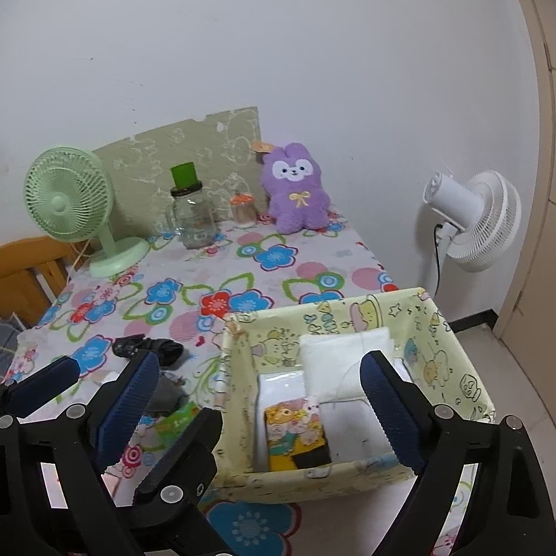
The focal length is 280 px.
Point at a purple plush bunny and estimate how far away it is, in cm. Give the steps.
Location: (300, 203)
Opposite edges: (269, 195), (320, 182)
Size in the image = √((320 − 269)² + (195 − 182)²) = 53 px
True size ≈ 11.7 cm
Depth = focal length × true size / size in the image = 280 × 11.7 / 53 = 61.8 cm
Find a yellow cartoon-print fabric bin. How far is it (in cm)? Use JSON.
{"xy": [259, 340], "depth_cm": 26.6}
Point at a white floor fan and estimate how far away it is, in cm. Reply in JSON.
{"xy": [483, 213], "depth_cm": 51.3}
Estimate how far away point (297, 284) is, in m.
0.444
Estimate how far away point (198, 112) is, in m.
0.574
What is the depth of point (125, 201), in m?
0.680
